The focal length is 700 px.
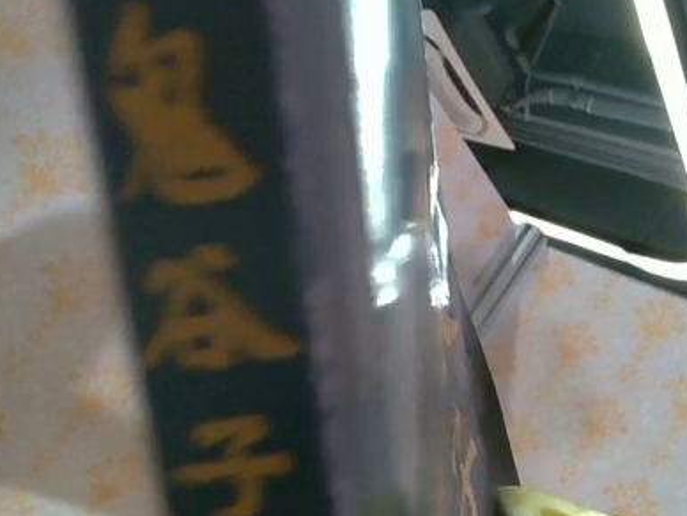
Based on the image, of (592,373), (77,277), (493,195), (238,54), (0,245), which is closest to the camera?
(238,54)

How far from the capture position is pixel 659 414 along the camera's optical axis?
0.672m

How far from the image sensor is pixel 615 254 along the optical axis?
10.438 feet

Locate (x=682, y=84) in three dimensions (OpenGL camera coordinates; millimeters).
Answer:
(1041, 534, -2056)

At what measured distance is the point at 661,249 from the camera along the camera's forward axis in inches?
121.87

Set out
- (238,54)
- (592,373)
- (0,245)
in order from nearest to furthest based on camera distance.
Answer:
1. (238,54)
2. (0,245)
3. (592,373)

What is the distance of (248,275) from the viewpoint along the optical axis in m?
0.055

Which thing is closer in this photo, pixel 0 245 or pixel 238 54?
pixel 238 54

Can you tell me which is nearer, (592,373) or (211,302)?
(211,302)

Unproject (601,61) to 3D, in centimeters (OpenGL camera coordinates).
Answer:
(114.7, 87.5, -301.6)

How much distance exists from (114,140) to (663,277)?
3.299 metres

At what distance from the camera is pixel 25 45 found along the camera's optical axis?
465 millimetres

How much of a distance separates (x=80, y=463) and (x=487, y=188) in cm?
50.1

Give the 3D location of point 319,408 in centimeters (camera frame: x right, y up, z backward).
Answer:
(-0.2, -1.2, -5.6)

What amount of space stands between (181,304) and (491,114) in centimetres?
350.5

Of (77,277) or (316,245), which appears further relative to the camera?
(77,277)

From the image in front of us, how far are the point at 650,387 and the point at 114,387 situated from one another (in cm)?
51.4

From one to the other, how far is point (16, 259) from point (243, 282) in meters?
0.502

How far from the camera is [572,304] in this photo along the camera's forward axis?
2.582 ft

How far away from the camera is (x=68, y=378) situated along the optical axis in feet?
1.839

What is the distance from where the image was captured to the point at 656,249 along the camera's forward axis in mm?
3112

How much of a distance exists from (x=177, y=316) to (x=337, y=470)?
0.018m

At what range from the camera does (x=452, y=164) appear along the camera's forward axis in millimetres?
746
